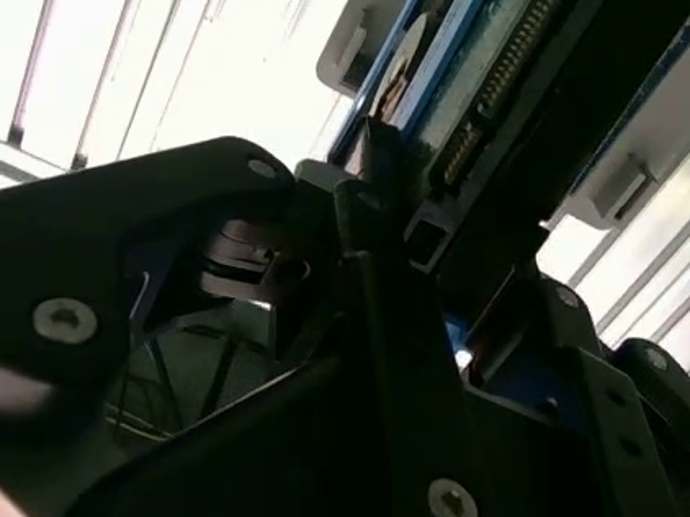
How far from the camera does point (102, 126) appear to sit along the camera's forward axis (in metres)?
0.402

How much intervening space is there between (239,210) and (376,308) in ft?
0.096

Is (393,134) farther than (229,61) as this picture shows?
No

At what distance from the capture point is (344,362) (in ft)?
0.285

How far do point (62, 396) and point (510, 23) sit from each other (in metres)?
0.090

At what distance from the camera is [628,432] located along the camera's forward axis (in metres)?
0.087

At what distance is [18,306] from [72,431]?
14mm

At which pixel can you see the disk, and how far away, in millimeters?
(525,53), 107 millimeters

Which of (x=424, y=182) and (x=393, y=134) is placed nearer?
(x=424, y=182)

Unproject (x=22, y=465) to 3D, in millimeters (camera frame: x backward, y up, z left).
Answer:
(-65, -20, 31)

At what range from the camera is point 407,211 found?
0.124 metres

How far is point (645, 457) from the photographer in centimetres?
8.4

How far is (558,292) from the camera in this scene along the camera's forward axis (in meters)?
0.124

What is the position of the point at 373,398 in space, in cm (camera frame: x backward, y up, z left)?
(-7.6, -1.6, -0.3)

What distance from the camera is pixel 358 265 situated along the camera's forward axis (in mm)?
95

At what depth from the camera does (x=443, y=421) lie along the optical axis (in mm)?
75

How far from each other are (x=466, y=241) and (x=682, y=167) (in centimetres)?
32.2

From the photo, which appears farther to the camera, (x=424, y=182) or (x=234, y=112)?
(x=234, y=112)
